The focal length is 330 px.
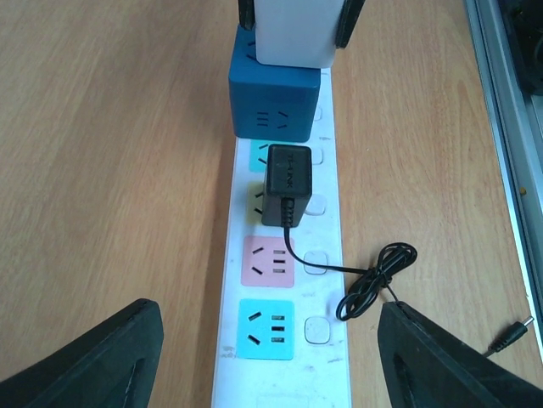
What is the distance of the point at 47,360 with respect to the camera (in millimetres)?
62

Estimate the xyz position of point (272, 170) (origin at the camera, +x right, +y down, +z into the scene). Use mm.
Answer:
(2, -18, 191)

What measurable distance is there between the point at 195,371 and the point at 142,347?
0.509 ft

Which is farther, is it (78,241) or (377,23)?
(377,23)

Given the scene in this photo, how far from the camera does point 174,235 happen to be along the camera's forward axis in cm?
25.7

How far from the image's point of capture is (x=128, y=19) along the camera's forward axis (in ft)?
1.200

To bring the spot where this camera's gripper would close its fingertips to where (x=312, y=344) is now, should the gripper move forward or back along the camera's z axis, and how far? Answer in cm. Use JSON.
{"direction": "forward", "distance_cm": 10.1}

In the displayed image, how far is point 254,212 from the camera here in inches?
9.18

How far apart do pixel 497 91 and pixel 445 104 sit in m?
0.065

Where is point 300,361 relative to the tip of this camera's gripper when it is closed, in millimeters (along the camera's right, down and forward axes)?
(18, 59, 97)

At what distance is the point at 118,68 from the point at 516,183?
0.389 metres

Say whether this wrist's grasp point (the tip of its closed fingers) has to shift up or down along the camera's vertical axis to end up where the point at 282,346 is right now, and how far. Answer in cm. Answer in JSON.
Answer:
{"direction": "down", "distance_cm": 5.1}

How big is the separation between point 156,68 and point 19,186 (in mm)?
165

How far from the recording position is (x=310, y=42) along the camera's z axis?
0.194 metres

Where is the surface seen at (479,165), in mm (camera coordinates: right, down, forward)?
(186, -32, 290)

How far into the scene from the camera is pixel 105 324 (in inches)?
2.99

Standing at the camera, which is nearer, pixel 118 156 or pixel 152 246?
pixel 152 246

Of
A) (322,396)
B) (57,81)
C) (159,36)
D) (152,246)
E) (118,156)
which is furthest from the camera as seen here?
(159,36)

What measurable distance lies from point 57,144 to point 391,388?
31.7 centimetres

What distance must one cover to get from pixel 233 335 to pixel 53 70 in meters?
0.317

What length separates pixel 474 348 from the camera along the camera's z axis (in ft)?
0.738

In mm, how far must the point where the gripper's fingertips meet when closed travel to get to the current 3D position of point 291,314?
114

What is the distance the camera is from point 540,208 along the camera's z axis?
0.887 feet

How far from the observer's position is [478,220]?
10.50 inches

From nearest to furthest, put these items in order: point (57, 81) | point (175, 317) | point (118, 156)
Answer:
1. point (175, 317)
2. point (118, 156)
3. point (57, 81)

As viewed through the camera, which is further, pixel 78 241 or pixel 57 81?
pixel 57 81

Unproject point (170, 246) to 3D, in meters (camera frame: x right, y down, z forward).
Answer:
(-0.074, 0.034, 0.252)
